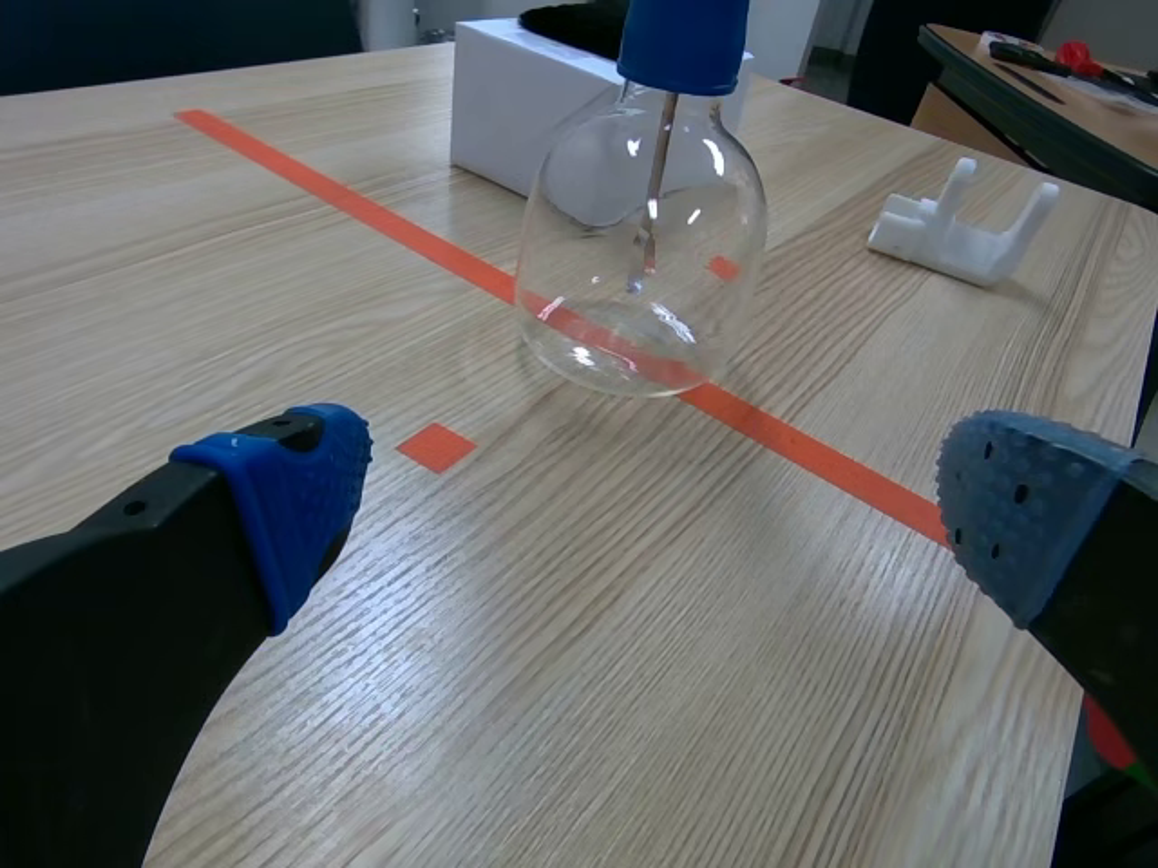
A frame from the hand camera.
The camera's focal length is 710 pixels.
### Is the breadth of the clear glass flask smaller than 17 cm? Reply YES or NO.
YES

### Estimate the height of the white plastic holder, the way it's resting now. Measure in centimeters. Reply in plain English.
It stands 4 cm high.

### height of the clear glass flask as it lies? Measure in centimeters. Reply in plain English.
It's 10 cm tall.

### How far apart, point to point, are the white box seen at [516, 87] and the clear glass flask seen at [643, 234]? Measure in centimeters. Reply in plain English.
It's about 20 cm.

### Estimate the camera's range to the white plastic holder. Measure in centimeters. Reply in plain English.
The depth is 42 cm.

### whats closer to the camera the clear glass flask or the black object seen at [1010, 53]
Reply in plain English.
It looks like the clear glass flask is nearer.

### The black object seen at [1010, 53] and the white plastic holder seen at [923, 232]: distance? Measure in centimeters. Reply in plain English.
Around 110 cm, point to point.

